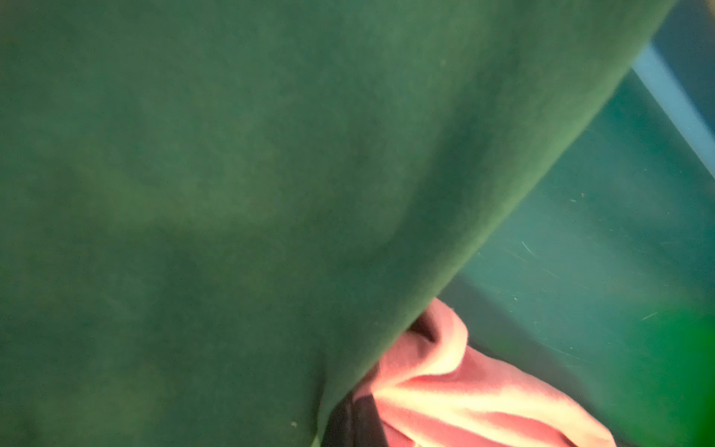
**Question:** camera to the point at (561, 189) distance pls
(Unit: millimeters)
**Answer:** 173 mm.

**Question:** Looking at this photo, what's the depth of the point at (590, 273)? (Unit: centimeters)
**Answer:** 19.4 cm.

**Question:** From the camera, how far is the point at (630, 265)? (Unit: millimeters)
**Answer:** 209 mm.

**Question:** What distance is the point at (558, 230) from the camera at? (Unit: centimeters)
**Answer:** 17.7 cm.

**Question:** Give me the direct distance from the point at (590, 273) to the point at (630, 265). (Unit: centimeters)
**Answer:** 5.0 cm.

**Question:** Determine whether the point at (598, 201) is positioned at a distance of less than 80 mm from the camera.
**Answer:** No.

